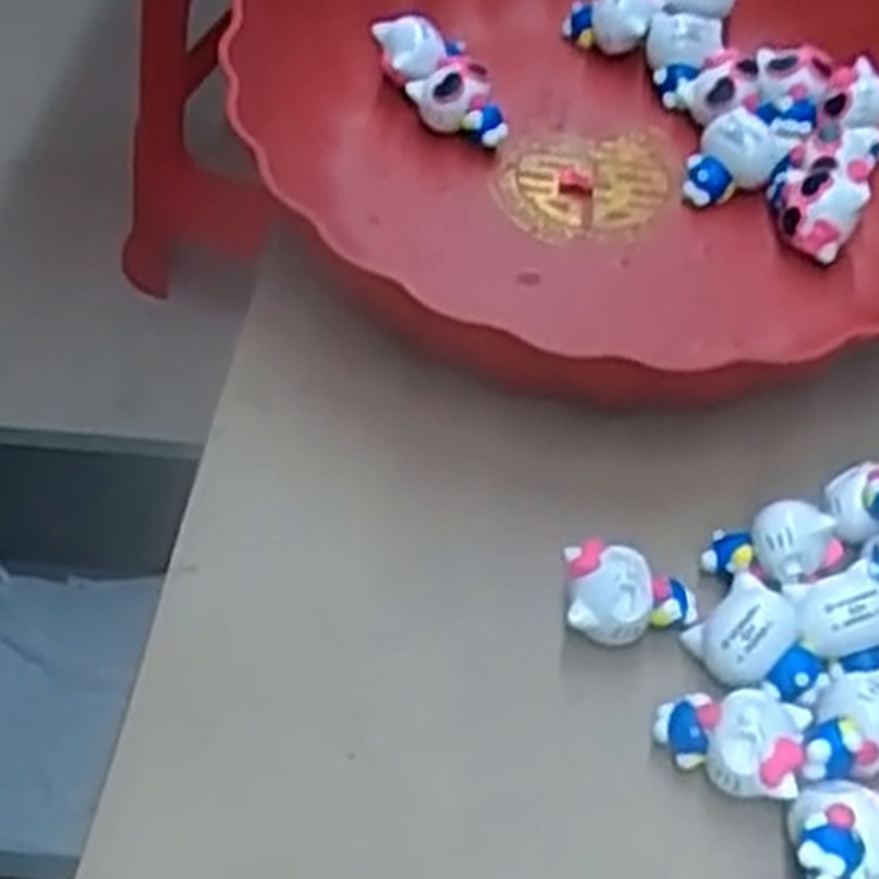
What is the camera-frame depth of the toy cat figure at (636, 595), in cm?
36.4
